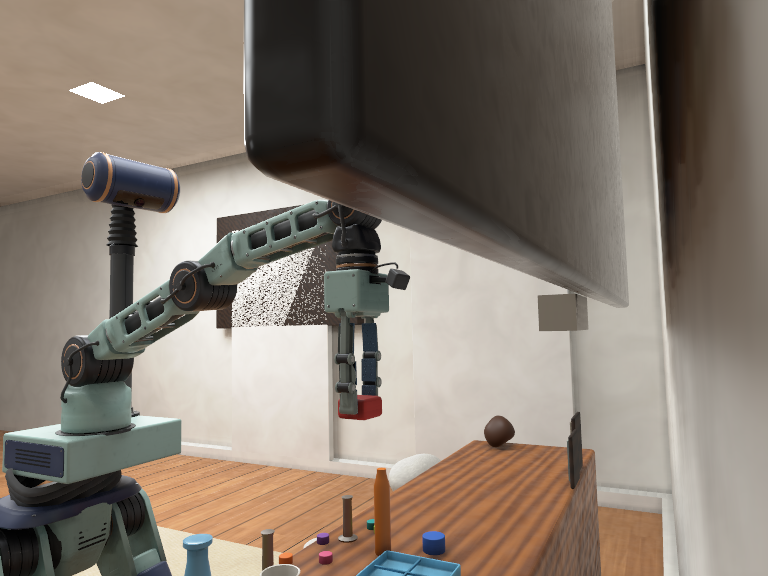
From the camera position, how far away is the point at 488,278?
13.061 feet

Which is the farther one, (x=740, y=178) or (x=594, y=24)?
(x=594, y=24)

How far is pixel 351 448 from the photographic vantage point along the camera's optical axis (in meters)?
4.556

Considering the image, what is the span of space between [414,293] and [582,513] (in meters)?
2.728

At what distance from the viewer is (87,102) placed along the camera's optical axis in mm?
4094

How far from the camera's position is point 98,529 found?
1.120m

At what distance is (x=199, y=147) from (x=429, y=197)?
540.6 centimetres

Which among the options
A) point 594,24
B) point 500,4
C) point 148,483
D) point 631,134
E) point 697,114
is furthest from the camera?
point 148,483

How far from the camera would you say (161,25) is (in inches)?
121.80

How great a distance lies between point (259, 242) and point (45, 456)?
620mm

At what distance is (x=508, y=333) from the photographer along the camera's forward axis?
3888mm

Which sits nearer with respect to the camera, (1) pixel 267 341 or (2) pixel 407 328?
(2) pixel 407 328

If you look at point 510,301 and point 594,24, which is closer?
point 594,24

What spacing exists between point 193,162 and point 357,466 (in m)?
3.525

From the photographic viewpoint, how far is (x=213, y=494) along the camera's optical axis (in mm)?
3989

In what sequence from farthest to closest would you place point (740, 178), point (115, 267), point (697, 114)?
point (115, 267), point (697, 114), point (740, 178)

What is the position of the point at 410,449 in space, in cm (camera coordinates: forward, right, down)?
(430.6, 21.5, 130.9)

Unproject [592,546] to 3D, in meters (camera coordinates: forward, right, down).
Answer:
(1.790, 0.703, 0.871)

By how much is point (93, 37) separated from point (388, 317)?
9.216 feet

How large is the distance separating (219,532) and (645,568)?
2372mm

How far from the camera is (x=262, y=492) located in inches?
157.94

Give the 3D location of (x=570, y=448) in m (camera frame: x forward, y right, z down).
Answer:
(1.527, 0.536, 0.461)

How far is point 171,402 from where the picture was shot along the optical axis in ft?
18.276
